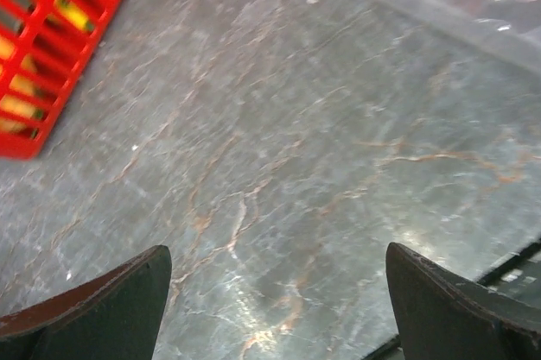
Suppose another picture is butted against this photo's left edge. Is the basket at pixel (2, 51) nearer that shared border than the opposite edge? Yes.
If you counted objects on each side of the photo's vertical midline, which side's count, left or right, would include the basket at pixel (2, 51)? Left.
